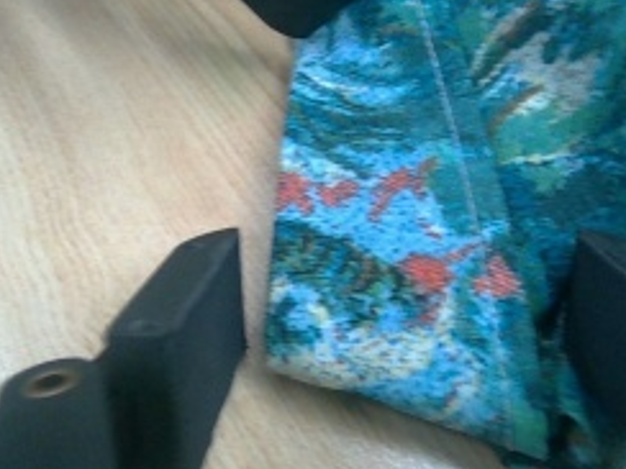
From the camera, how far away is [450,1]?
12.5cm

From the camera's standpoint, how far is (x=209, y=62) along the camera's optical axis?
0.471 ft

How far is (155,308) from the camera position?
7.1 cm

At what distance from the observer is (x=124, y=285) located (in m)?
0.113

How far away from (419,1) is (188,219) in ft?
0.232

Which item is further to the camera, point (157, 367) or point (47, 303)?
point (47, 303)

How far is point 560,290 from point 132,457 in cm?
6.9

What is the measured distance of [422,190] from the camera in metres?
0.104

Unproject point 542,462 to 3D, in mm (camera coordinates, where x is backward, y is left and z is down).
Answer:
(-90, -39, 38)

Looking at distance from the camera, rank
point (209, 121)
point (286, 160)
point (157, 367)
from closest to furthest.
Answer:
point (157, 367) < point (286, 160) < point (209, 121)

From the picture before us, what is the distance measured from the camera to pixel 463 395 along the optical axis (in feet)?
0.294

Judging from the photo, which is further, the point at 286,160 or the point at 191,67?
the point at 191,67

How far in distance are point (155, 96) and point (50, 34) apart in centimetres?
3.5

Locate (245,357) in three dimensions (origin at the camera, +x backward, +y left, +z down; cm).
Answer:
(-9.8, 1.2, 2.1)

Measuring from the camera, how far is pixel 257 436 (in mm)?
99

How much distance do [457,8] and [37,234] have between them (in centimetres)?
10.3

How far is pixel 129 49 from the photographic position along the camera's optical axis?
5.71 inches

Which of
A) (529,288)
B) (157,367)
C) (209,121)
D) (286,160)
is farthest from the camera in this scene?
(209,121)

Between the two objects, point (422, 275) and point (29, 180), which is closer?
point (422, 275)

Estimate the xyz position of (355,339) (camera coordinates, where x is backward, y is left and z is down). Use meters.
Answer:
(-0.093, -0.007, 0.018)

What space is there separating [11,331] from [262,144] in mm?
63

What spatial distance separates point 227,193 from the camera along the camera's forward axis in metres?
0.124

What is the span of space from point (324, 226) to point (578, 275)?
4.4cm
